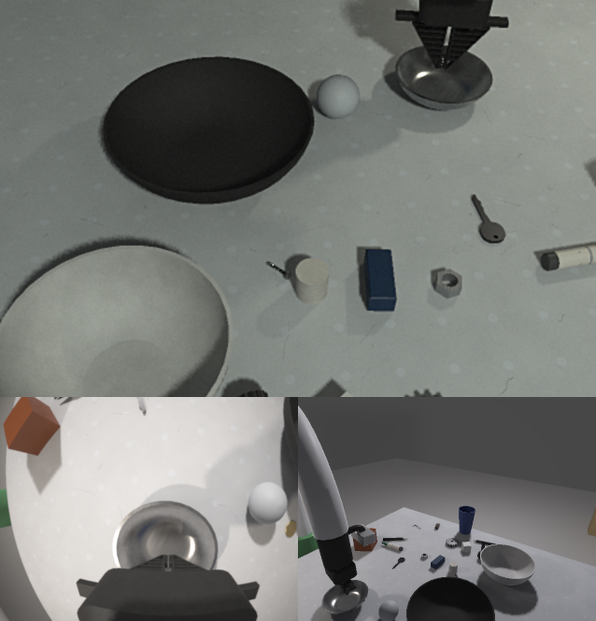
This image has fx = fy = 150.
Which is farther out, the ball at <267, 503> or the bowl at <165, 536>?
bowl

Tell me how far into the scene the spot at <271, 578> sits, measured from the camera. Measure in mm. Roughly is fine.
146

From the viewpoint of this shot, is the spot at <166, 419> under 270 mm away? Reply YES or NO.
YES

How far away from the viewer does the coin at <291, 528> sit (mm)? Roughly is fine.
133

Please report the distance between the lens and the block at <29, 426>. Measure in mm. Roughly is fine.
122

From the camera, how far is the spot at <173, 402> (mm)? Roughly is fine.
139

